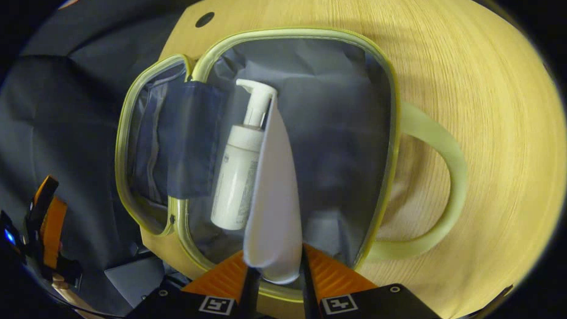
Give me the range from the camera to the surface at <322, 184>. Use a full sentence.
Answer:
Measured from the camera, the surface at <322, 184> is 22.0 centimetres away.
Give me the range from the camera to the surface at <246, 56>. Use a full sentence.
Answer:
Measured from the camera, the surface at <246, 56> is 23.5 centimetres away.
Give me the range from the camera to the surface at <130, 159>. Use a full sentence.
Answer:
Measured from the camera, the surface at <130, 159> is 30.7 centimetres away.
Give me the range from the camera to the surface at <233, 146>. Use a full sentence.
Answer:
Measured from the camera, the surface at <233, 146> is 21.2 centimetres away.
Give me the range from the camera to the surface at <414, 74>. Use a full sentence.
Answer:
Measured from the camera, the surface at <414, 74> is 19.6 centimetres away.
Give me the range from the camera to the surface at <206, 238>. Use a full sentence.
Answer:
Measured from the camera, the surface at <206, 238> is 24.2 centimetres away.
